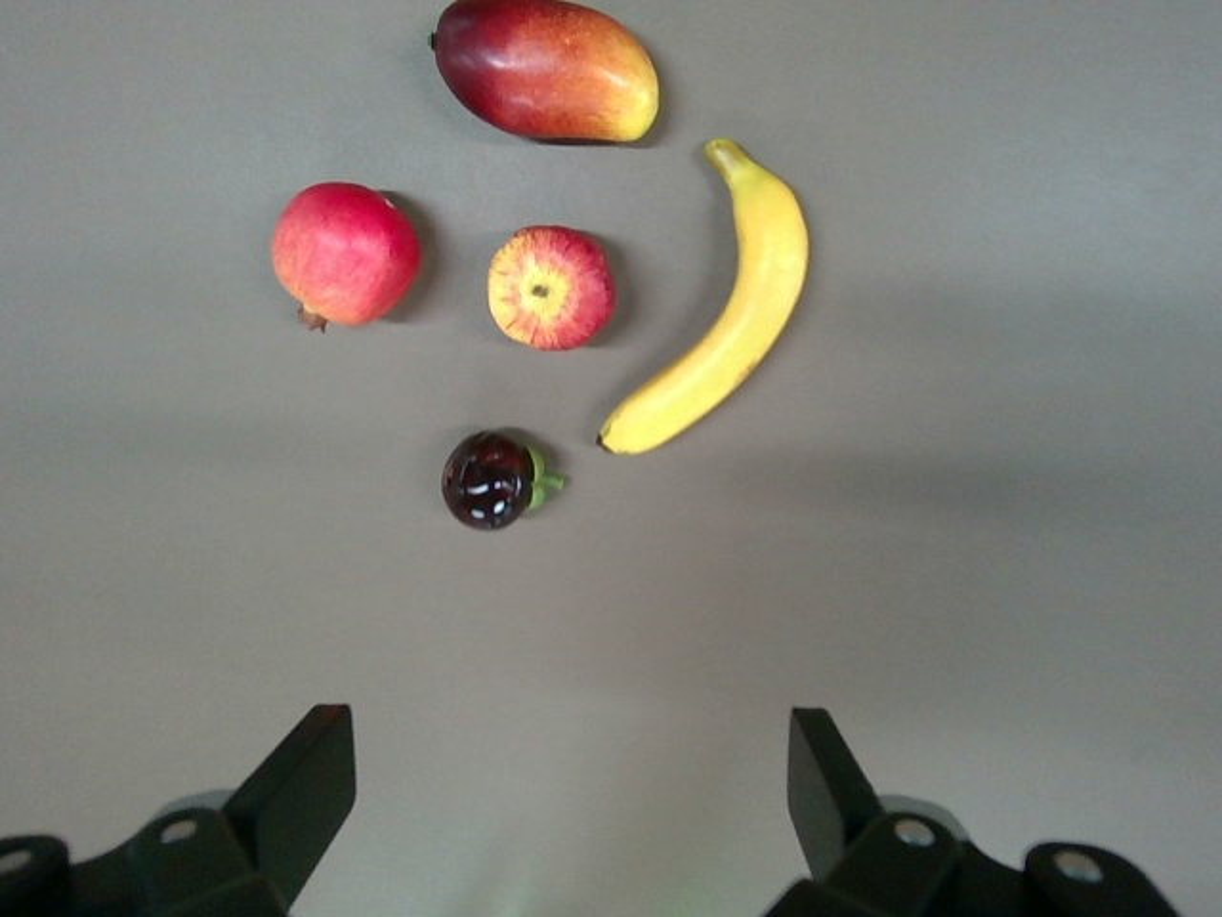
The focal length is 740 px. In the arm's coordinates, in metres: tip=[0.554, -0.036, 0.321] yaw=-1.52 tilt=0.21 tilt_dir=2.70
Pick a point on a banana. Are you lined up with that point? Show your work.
Banana: at (770, 228)
Where the gripper would land: (647, 439)
Error right in the picture ~ 0.068 m
Error up in the picture ~ 0.121 m
Picture right, in the arm's axes = (cos(yaw), sin(yaw)) = (cos(-1.52), sin(-1.52)) = (0.051, -0.999)
Picture up, in the arm's axes = (-sin(yaw), cos(yaw)) = (0.999, 0.051)
Move = error right * picture right + error up * picture up = 0.068 * (0.051, -0.999) + 0.121 * (0.999, 0.051) = (0.124, -0.062) m
Target = tip + move = (0.554, -0.036) + (0.124, -0.062) = (0.678, -0.098) m
Length of the move = sqrt(0.124**2 + (-0.062)**2) = 0.139 m
Lined up (within 0.02 m)? 0.139 >= 0.02, so no
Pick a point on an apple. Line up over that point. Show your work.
Apple: at (548, 276)
Where the gripper would land: (647, 439)
Error right in the picture ~ -0.050 m
Error up in the picture ~ 0.097 m
Picture right, in the arm's axes = (cos(yaw), sin(yaw)) = (cos(-1.52), sin(-1.52)) = (0.051, -0.999)
Picture up, in the arm's axes = (-sin(yaw), cos(yaw)) = (0.999, 0.051)
Move = error right * picture right + error up * picture up = -0.050 * (0.051, -0.999) + 0.097 * (0.999, 0.051) = (0.094, 0.055) m
Target = tip + move = (0.554, -0.036) + (0.094, 0.055) = (0.648, 0.019) m
Length of the move = sqrt(0.094**2 + 0.055**2) = 0.109 m
Lined up before the move (within 0.02 m)? 0.109 >= 0.02, so no
